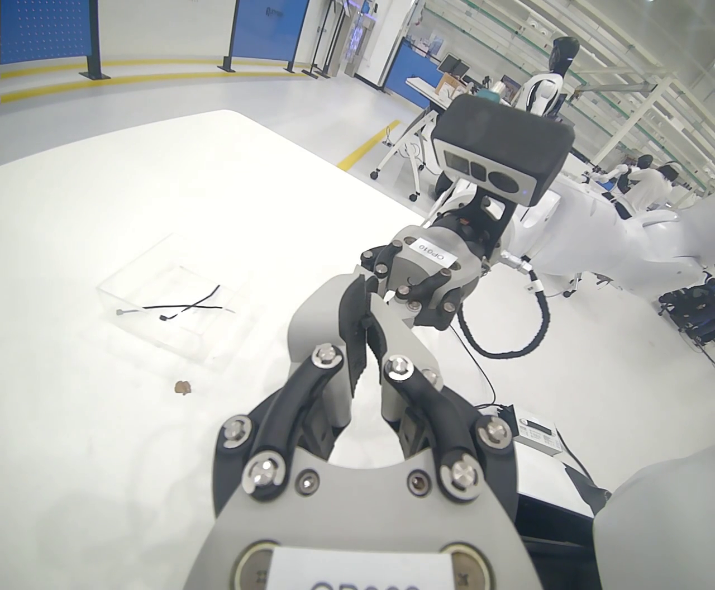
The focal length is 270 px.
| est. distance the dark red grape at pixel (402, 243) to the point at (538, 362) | not in frame |
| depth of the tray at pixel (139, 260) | 27.8 centimetres |
